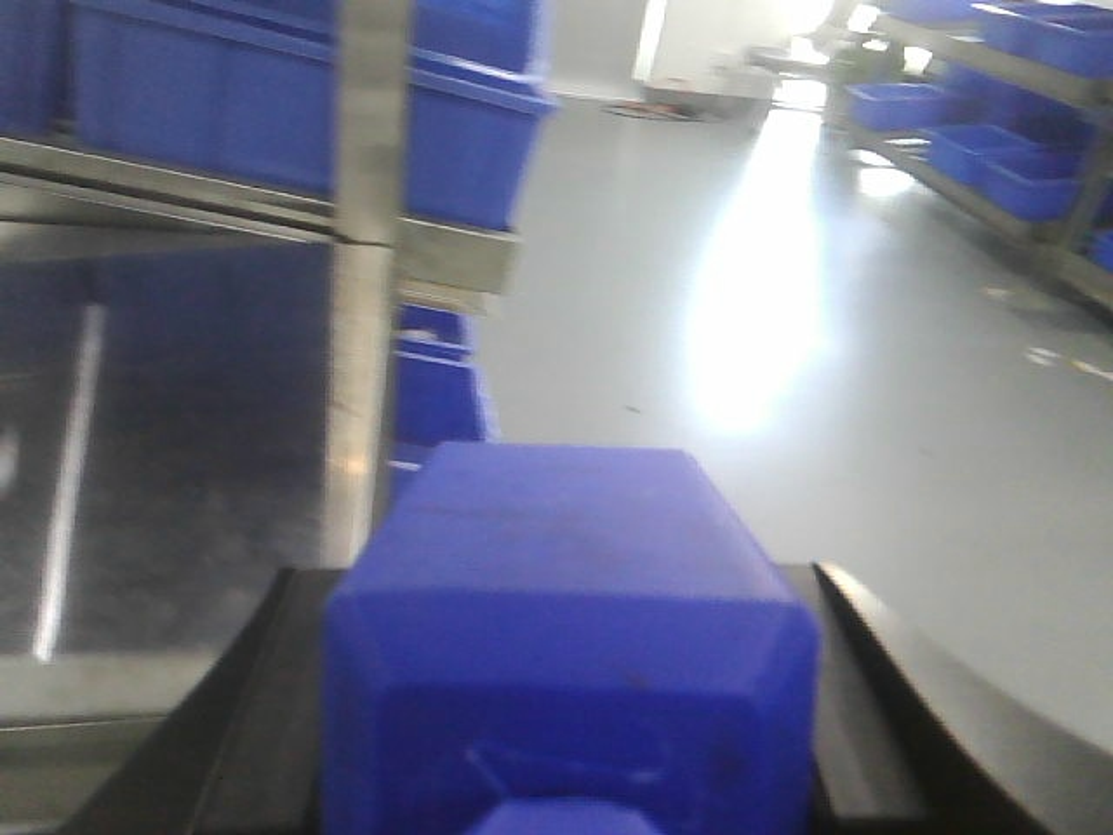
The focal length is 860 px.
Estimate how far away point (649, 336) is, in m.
2.492
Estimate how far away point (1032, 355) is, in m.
2.658
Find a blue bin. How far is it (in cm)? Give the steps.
Position in the image: (562, 621)
Edge pixels: (326, 639), (818, 639)
Size in the image = 818 - 326 = 492 px
Actual size ≈ 4.1 cm
Distance = focal length · actual size / size in the image = 860 · 4.1 / 492 = 7.2 cm
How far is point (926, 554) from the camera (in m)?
1.741
